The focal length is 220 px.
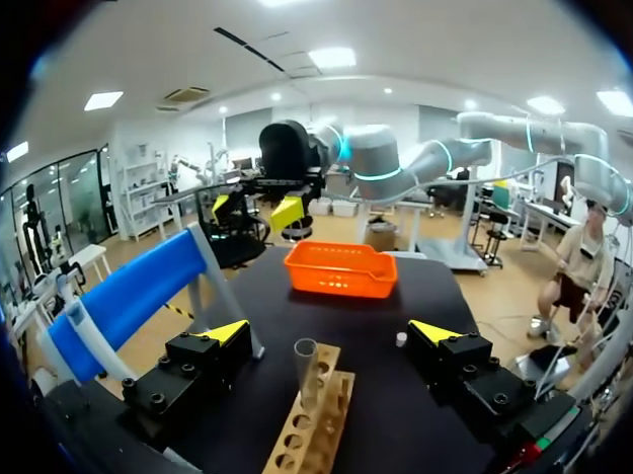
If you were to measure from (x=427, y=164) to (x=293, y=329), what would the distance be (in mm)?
484

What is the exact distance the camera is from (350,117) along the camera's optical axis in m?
4.58

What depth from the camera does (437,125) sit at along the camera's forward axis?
4.20 metres

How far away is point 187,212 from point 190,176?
85.4 cm

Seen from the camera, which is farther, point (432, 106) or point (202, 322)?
point (432, 106)

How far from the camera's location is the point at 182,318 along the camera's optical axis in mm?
1437

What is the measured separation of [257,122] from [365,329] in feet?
19.74

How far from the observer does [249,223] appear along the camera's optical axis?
1744 millimetres

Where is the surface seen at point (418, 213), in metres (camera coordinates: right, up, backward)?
(0.901, 0.217, -1.745)

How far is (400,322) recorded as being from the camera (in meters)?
0.45

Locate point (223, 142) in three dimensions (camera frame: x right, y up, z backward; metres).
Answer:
(-2.787, 2.825, -5.531)

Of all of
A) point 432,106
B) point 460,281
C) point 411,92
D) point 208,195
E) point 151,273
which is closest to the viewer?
point 151,273

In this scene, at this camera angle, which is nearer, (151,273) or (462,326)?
(151,273)

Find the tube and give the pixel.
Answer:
[304, 372]

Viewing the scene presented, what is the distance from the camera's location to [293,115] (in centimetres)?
487.1

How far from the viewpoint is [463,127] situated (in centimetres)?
46.1

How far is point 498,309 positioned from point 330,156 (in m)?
2.03

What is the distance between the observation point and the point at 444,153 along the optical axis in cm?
42.8
